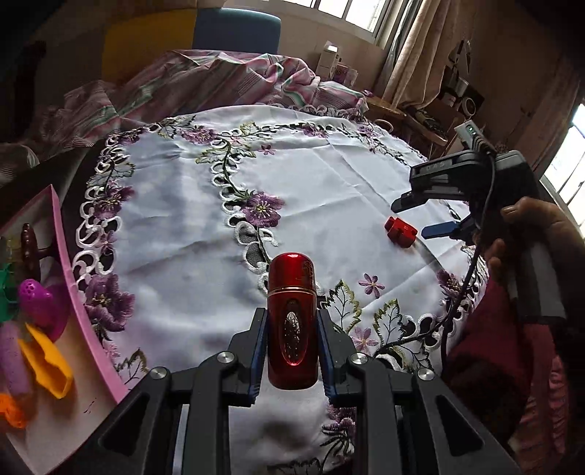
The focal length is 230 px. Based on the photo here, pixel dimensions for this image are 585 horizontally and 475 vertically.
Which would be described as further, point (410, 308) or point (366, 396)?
point (410, 308)

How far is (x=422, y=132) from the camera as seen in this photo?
1254 mm

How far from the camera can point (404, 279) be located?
0.769 feet

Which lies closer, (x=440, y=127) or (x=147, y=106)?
(x=147, y=106)

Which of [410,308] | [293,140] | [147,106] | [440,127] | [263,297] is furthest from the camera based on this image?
[440,127]

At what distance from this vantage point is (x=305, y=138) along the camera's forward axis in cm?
39.4

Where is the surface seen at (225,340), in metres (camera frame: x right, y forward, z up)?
(-0.047, 0.150, -0.061)

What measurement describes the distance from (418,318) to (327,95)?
59.9 cm

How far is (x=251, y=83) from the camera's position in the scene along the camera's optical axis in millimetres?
441

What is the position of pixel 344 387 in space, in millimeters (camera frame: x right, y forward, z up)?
(18, 64, -44)

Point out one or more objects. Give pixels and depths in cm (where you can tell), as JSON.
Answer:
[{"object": "glossy red canister", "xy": [291, 323], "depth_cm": 10.2}, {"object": "pink-rimmed box", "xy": [79, 303]}]

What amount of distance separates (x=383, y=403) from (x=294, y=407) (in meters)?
0.110

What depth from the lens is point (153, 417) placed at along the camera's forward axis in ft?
0.135

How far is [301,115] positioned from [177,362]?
54.5cm

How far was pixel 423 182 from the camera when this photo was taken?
0.184 meters

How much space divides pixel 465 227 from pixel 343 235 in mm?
160

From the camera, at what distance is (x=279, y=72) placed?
1.633 ft

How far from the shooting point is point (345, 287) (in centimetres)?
21.0
